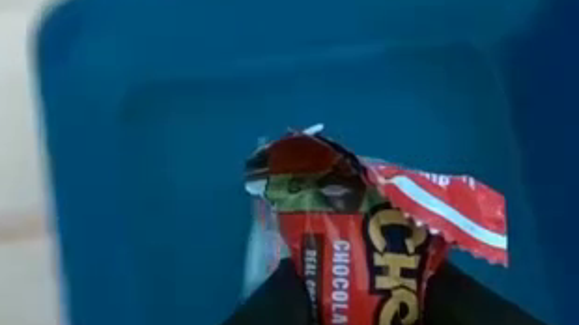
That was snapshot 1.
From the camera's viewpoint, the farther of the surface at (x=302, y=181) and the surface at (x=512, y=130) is the surface at (x=512, y=130).
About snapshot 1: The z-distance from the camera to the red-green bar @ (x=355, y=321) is 86 mm.
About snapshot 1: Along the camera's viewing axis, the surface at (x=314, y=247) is 88 mm out.
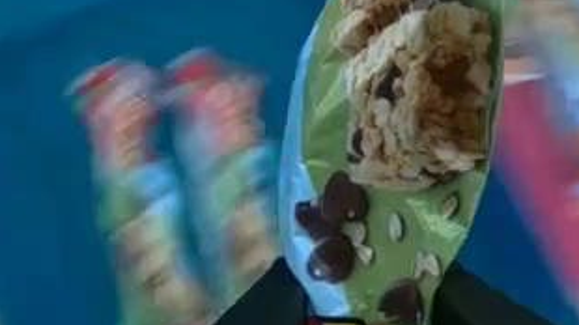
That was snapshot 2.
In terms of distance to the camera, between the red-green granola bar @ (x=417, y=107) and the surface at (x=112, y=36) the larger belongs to the surface at (x=112, y=36).
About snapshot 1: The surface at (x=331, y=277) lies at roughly 87 mm from the camera.
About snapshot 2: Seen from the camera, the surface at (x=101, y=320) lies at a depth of 240 mm.
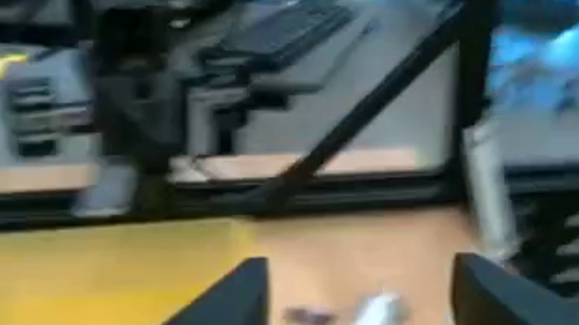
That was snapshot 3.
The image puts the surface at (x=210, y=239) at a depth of 575 mm.
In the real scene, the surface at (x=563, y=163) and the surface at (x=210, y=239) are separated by 489 mm, point to point.
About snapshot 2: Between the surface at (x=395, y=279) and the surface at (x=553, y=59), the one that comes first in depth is the surface at (x=395, y=279).
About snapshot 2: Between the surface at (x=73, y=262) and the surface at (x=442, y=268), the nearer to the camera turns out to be the surface at (x=442, y=268).
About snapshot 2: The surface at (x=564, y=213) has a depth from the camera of 274 mm.
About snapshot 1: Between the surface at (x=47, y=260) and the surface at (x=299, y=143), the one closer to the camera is the surface at (x=299, y=143).
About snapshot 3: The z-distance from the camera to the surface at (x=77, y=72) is 438 mm.
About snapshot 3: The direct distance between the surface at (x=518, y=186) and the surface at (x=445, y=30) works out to 225 mm.
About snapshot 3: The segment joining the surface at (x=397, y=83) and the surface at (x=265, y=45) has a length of 420 mm.
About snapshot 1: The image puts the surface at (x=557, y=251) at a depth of 237 mm.
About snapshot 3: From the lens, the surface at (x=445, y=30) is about 640 mm away.
